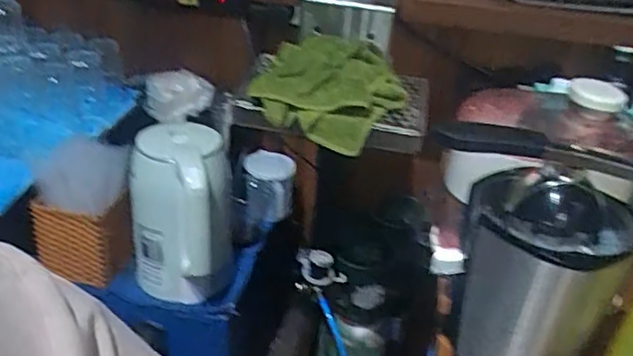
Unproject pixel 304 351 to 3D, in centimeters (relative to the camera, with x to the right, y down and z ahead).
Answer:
(-2.5, 34.8, 113.8)

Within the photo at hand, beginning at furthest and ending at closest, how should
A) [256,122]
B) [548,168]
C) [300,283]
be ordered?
[300,283], [256,122], [548,168]

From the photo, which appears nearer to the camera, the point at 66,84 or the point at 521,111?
the point at 521,111

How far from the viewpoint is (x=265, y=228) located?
1128 mm

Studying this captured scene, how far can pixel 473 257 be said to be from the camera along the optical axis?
1.847ft

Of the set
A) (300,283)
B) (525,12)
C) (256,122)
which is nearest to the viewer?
(256,122)

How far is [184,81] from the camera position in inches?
43.36

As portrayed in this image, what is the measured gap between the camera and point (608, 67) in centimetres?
87.0

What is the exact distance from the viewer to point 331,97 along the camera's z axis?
0.69 meters

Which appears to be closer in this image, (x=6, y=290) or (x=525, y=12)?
(x=6, y=290)

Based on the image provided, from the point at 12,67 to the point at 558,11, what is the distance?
90.7cm

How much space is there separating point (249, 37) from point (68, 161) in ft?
1.23

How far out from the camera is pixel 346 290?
40.55 inches

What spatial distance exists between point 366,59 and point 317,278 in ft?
1.41

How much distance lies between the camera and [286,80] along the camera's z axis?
67.4 centimetres

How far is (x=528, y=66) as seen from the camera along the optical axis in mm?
941

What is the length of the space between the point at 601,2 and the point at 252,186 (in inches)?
25.73

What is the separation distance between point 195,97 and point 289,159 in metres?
0.22

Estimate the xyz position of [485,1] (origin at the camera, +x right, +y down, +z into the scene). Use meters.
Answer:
(0.238, -0.248, 0.803)

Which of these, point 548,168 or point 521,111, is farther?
point 521,111

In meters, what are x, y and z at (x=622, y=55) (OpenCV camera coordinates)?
(0.446, -0.179, 0.832)

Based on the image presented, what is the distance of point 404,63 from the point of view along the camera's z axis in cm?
87.2

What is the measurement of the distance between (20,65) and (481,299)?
879 mm
